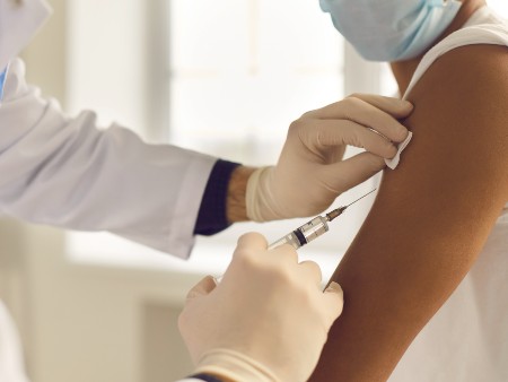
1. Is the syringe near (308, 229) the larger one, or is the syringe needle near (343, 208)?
The syringe
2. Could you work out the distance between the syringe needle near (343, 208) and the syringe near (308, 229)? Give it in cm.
4 cm
